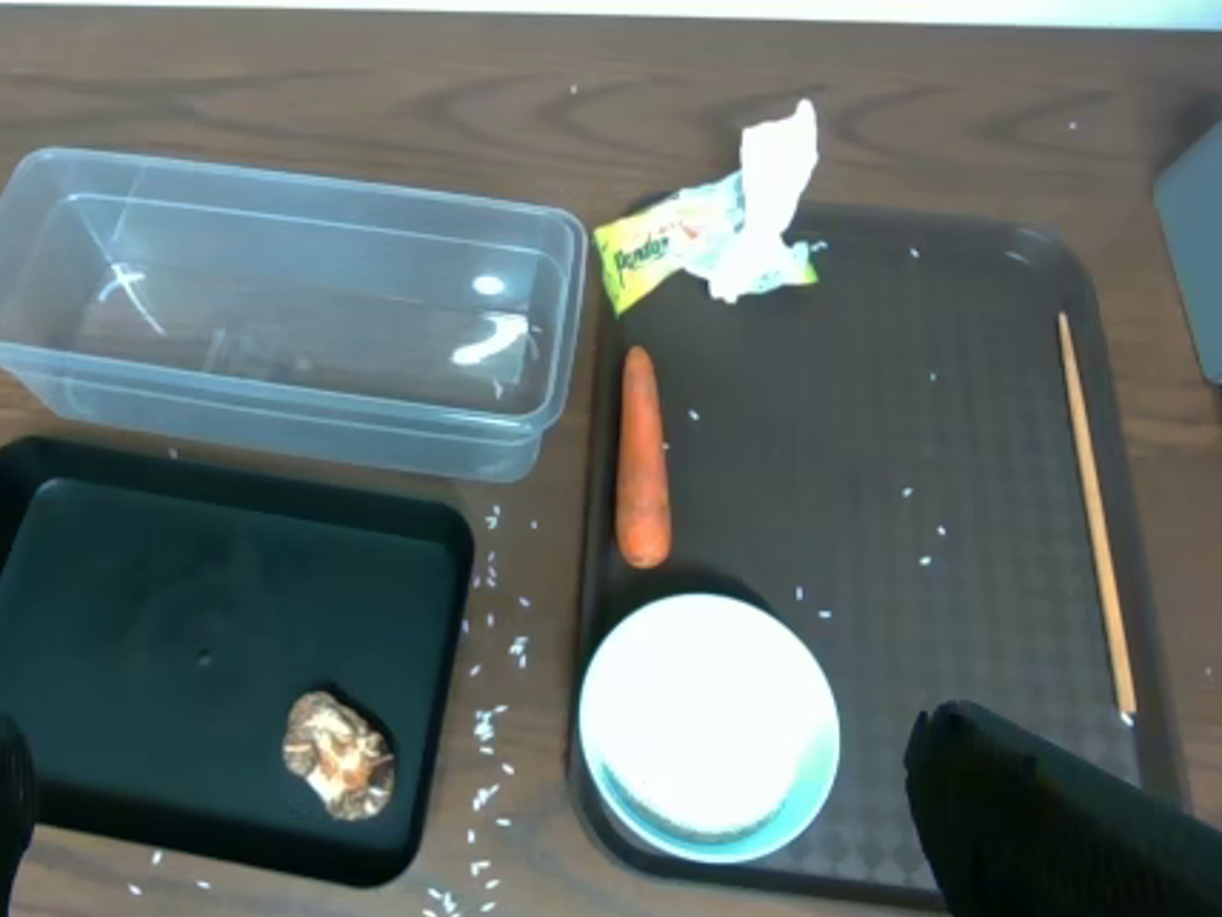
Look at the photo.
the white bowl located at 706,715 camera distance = 45.8 centimeters
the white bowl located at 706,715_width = 11.9 centimeters
